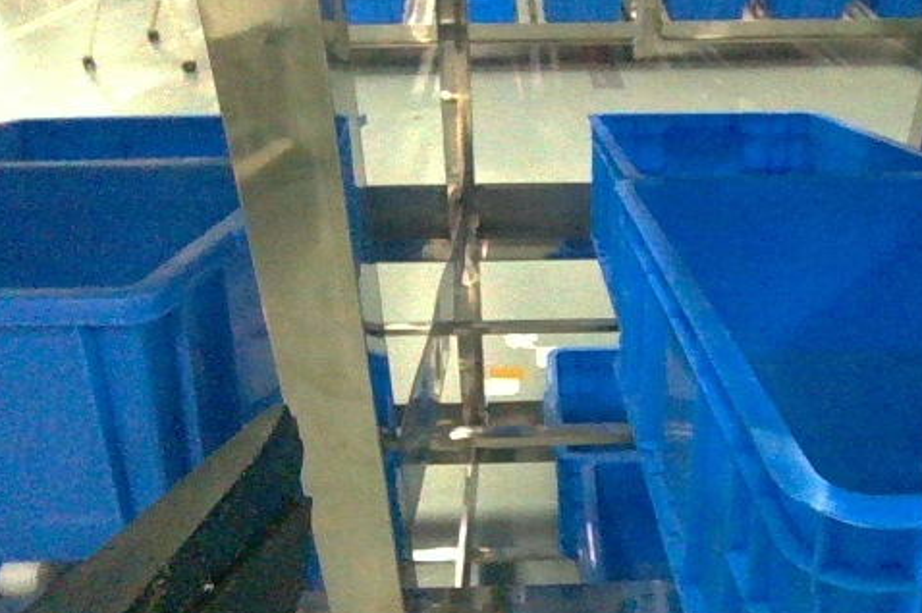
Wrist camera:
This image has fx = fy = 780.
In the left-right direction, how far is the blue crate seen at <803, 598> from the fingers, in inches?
Taken left-right from the claw, the blue crate seen at <803, 598> is located 2.9 inches to the right.
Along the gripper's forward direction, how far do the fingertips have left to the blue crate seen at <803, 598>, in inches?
The blue crate seen at <803, 598> lies ahead of the gripper tips, along the gripper axis, by 3.7 inches.
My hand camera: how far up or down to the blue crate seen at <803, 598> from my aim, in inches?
In the tool frame, the up-or-down offset from the tool line to the blue crate seen at <803, 598> is 6.5 inches down.
